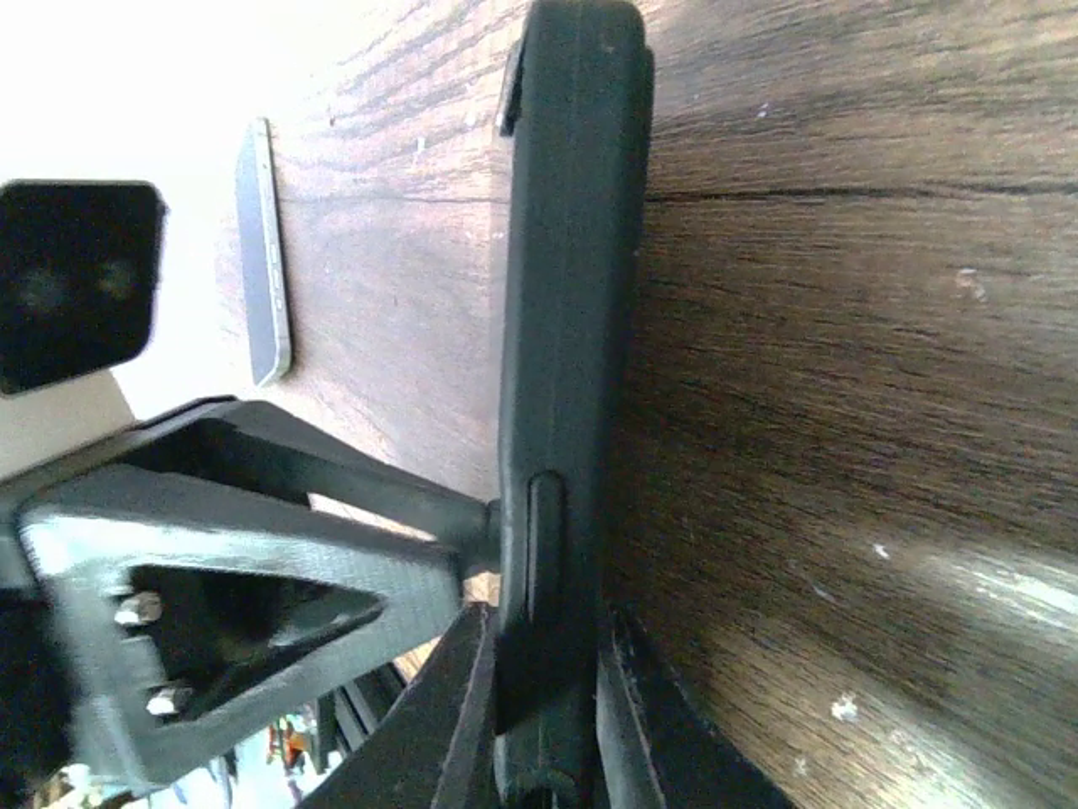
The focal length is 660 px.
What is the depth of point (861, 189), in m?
0.09
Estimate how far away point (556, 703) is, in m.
0.08
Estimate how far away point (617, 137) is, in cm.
6.4
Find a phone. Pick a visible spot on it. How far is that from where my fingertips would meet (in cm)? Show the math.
Where the fingertips would meet: pixel (546, 641), depth ≈ 9.5 cm
Phone: pixel (256, 198), depth ≈ 37.1 cm
Ahead = object depth - fingertip depth = 37.1 - 9.5 = 27.6 cm
Right of the fingertips ≈ -16.0 cm
Down from the fingertips ≈ -15.2 cm
Total distance = √(ahead² + right² + down²) = √(27.6² + (-16.0)² + (-15.2)²) = 35.3 cm
